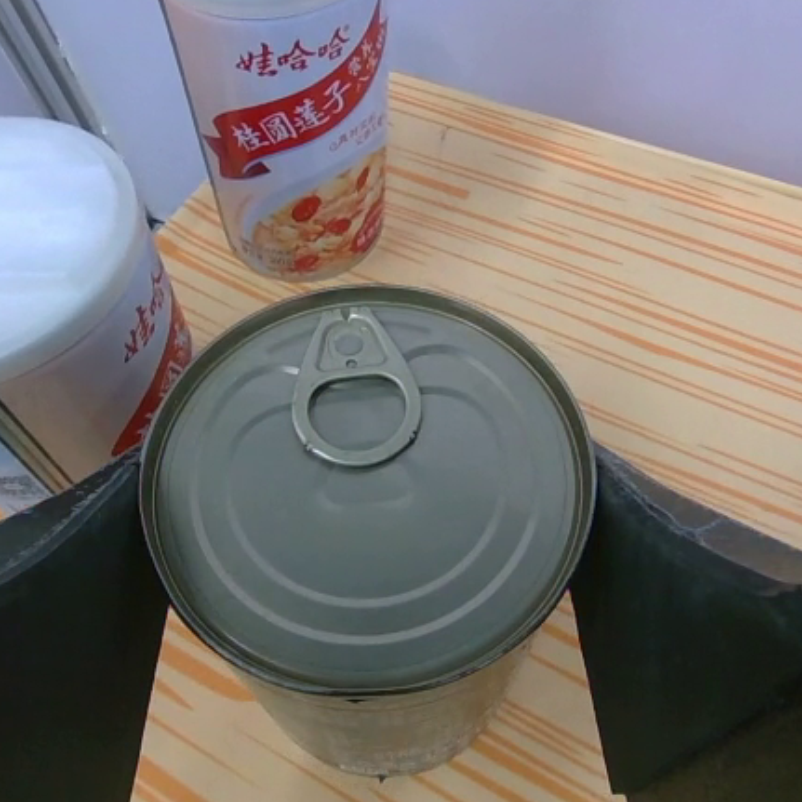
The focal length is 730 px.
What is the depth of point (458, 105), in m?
0.322
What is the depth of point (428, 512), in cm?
11.2
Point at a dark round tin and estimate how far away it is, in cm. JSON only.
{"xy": [369, 482], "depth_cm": 11.4}
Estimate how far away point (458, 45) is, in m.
0.410
